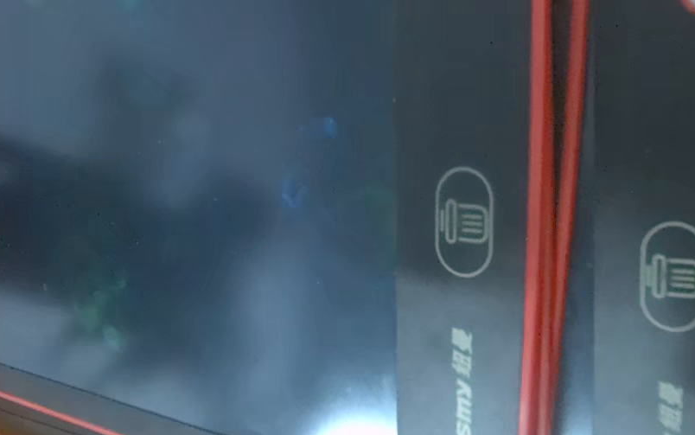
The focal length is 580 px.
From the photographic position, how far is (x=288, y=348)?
0.480 feet

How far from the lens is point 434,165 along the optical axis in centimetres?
11.7

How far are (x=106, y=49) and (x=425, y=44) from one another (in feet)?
0.30

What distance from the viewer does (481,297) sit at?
11.6 cm

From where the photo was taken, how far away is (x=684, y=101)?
9.8 cm

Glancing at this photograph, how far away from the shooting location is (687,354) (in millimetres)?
104

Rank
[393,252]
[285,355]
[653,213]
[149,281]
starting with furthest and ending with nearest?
1. [149,281]
2. [285,355]
3. [393,252]
4. [653,213]

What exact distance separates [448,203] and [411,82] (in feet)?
0.08

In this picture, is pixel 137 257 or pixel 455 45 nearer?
pixel 455 45

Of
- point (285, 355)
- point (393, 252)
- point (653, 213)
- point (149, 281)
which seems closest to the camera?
point (653, 213)

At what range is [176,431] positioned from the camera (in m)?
0.17

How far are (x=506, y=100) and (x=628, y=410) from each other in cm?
6.3

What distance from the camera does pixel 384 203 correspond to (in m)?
0.12

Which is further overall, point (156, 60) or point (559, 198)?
point (156, 60)

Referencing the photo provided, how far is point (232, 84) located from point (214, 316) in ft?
0.18

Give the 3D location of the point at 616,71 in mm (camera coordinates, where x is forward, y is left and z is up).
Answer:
(103, -50, 25)

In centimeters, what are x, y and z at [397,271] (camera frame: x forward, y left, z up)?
(12.6, -1.1, -1.1)

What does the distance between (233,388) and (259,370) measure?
1.1cm

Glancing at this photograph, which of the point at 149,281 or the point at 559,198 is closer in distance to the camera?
the point at 559,198

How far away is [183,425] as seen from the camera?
17.1 cm

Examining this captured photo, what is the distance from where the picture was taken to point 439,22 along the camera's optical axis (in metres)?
0.11

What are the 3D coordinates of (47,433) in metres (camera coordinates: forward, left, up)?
(0.214, 0.100, -0.068)
